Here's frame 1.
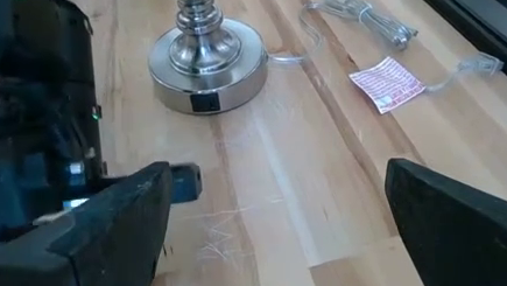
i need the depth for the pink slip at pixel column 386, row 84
Roughly 387 millimetres.
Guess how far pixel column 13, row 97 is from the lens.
I'd say 183 millimetres.
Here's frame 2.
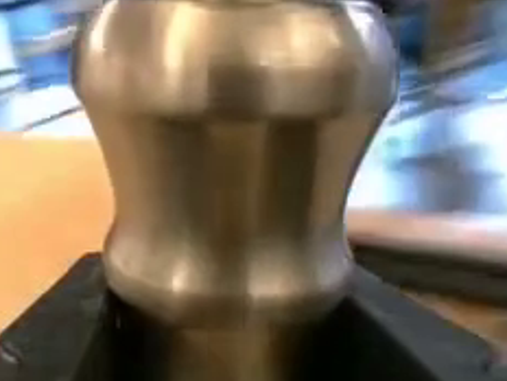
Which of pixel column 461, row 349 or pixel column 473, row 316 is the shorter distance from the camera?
Pretty sure it's pixel column 461, row 349.
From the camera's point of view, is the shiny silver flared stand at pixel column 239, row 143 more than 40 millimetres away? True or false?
true
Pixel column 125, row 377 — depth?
It's roughly 89 millimetres from the lens.
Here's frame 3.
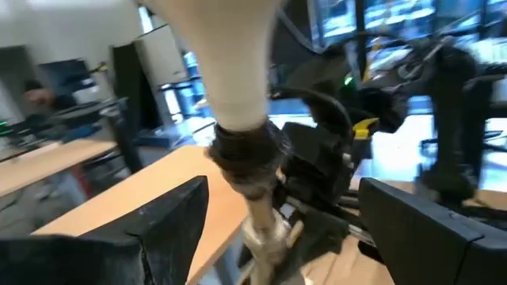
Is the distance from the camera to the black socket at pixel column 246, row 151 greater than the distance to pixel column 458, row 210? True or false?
false
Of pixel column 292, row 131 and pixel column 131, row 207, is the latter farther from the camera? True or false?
true
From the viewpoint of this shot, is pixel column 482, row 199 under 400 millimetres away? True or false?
false
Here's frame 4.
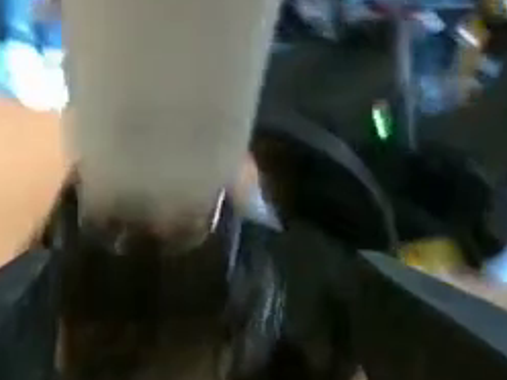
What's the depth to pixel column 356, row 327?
Estimated at 107 millimetres.
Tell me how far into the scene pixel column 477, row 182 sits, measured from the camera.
It's about 313 millimetres away.
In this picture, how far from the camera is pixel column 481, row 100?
Close to 359 millimetres.
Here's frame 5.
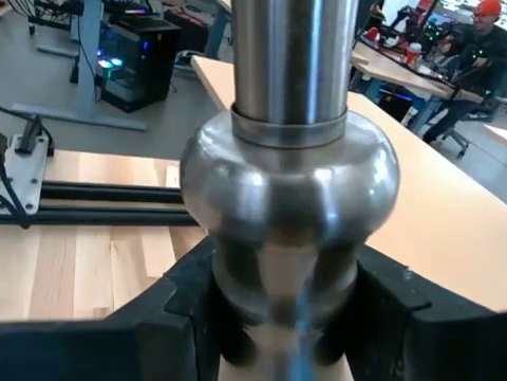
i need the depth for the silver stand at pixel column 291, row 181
The silver stand at pixel column 291, row 181 sits about 59 millimetres away.
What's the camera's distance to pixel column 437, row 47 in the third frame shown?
Somewhere near 434 millimetres.
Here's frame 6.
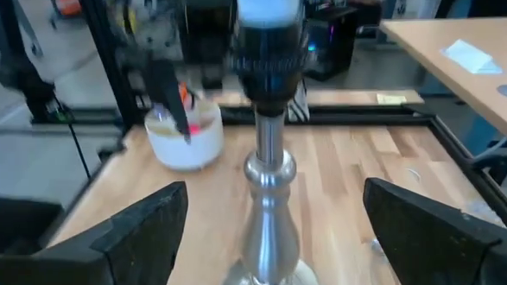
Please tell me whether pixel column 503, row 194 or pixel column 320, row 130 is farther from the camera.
I think pixel column 320, row 130.
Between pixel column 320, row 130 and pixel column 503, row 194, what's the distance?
Best guess: 346 millimetres.
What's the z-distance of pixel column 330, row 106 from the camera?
720 millimetres from the camera.
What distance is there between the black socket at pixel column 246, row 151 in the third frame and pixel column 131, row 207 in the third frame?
Approximately 957 millimetres.
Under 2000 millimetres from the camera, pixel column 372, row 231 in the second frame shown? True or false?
true
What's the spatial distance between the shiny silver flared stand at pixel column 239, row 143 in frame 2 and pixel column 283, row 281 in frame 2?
Just about 17 millimetres.
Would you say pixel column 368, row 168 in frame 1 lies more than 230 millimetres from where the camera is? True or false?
true
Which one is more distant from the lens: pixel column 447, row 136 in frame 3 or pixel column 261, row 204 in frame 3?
Probably pixel column 447, row 136 in frame 3.
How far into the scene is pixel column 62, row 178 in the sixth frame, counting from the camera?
Approximately 1623 millimetres.
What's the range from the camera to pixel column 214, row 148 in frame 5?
About 65 millimetres.
